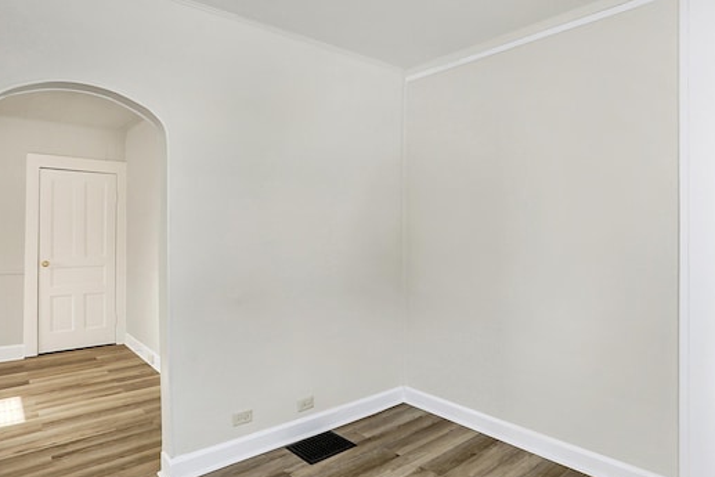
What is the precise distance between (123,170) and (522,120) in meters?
5.09

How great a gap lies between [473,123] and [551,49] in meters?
0.68

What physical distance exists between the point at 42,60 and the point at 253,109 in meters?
1.08

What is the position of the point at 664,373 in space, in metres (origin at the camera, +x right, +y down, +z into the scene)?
(1.62, 0.71, 2.31)

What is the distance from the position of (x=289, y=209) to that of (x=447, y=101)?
1443mm

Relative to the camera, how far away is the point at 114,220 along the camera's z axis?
5.97 meters

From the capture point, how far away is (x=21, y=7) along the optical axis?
2.21 m

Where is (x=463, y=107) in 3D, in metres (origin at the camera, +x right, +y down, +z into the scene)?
(0.78, -0.96, 3.29)

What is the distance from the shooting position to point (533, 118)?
2.86 metres

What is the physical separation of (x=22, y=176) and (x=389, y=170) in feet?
14.5

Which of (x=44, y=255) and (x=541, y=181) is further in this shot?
(x=44, y=255)

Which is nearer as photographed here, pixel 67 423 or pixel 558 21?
pixel 558 21

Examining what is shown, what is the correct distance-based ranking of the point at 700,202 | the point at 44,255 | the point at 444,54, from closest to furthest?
the point at 700,202
the point at 444,54
the point at 44,255

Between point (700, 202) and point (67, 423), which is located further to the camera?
point (67, 423)

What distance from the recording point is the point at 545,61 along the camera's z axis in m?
2.80

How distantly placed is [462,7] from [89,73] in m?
2.06

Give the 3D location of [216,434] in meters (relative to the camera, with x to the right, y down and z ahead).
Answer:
(-0.84, 1.18, 2.78)

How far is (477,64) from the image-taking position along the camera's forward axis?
10.5ft

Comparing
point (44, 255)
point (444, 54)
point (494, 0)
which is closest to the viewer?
point (494, 0)

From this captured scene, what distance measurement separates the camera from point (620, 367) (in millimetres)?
2477

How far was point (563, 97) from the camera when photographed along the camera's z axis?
2717 mm

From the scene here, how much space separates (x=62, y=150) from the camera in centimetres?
563

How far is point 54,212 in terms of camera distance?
558 cm
